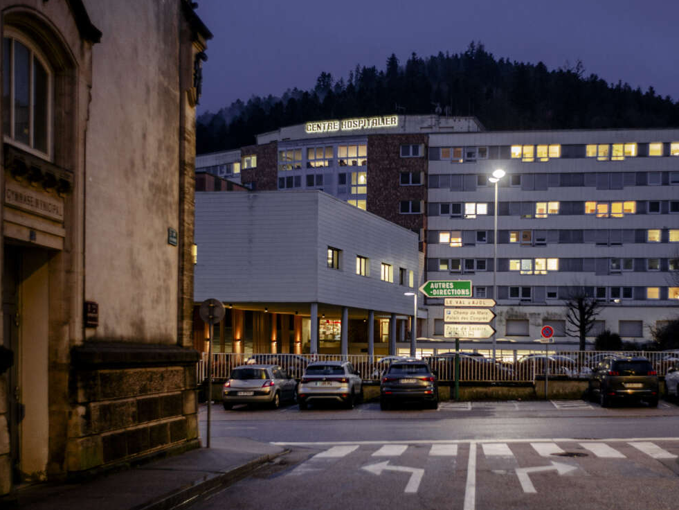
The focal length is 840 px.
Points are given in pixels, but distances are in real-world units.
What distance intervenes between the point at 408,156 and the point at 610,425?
57.1 meters

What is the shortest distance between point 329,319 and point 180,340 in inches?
1903

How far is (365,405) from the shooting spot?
31.1m

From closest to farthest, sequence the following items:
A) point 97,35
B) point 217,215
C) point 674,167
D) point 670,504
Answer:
point 670,504, point 97,35, point 217,215, point 674,167

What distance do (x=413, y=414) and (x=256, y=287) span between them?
1899cm

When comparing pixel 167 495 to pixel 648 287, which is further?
pixel 648 287

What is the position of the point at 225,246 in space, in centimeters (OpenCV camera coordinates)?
(-594, -45, 4423)

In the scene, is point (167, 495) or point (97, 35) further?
point (97, 35)

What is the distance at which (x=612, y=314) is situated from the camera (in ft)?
233

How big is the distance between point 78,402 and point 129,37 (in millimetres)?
5805

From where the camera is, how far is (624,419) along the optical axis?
23259 mm

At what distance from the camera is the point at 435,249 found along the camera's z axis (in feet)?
248

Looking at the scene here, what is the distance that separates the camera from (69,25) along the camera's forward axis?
1153 centimetres

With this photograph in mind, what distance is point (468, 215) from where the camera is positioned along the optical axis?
75.0 meters

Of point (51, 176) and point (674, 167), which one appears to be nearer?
point (51, 176)

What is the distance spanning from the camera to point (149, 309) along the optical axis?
1418 centimetres

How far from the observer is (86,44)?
1207cm

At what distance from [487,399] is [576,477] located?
21.0 meters

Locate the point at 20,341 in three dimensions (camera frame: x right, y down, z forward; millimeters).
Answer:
(-4280, 1170, 11572)

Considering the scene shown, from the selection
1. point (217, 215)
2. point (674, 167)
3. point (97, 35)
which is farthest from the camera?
point (674, 167)

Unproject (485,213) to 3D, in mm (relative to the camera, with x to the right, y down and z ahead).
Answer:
(13142, -3772, 74608)

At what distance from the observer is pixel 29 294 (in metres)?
11.7

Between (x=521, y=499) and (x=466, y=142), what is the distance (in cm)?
6692
